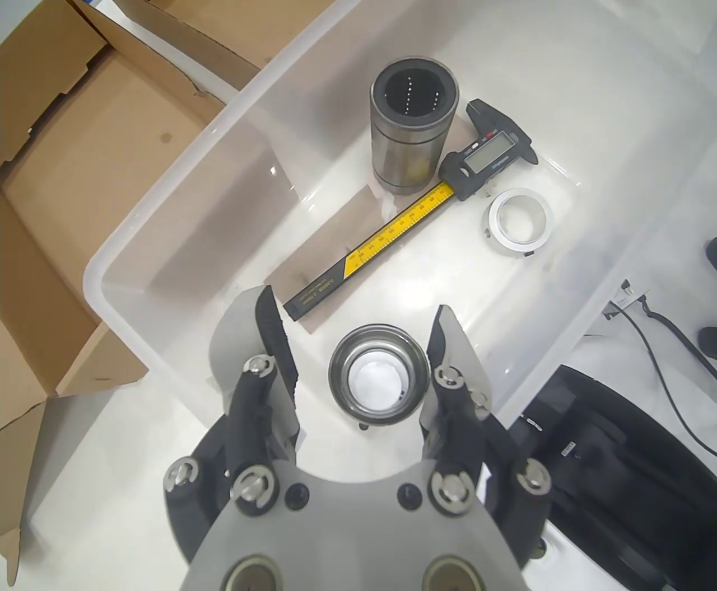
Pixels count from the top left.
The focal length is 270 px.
**Question:** Using screen coordinates where y increases downward, is the dy needed to move a cursor from the tall dark steel cylinder bearing at column 414, row 95 to the yellow label at column 441, row 191 positive or negative?
**Answer:** positive

**Question:** Scanning the photo from top to bottom, do you reach the tall dark steel cylinder bearing at column 414, row 95 before the yellow label at column 441, row 191?
**Answer:** yes

